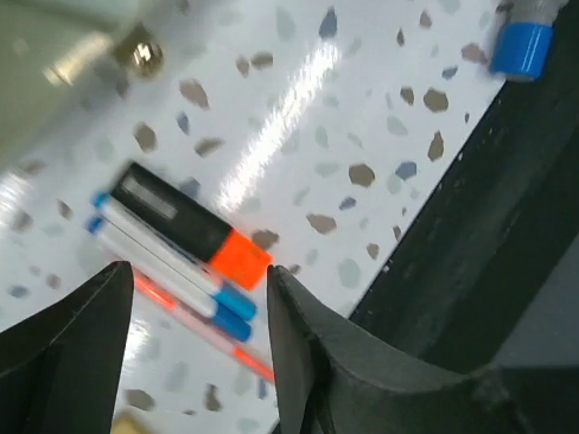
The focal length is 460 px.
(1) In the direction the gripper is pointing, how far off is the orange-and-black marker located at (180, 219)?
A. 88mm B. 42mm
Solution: A. 88mm
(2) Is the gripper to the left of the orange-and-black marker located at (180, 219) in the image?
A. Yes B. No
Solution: B. No
